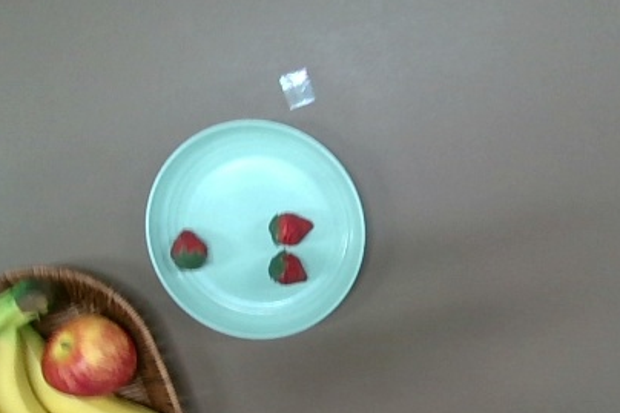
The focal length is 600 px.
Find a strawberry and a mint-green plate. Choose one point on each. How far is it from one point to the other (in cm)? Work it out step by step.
Strawberry: at (287, 227), depth ≈ 53.5 cm
Mint-green plate: at (238, 174), depth ≈ 54.4 cm
Offset in the image plane ≈ 6.8 cm
Depth offset = 54.4 - 53.5 = 0.9 cm
Distance = √(offset in the image plane² + depth offset²) = √(6.8² + 0.9²) = 6.9 cm
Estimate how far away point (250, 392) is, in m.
0.60
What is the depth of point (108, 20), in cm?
51.7
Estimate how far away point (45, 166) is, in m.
0.55
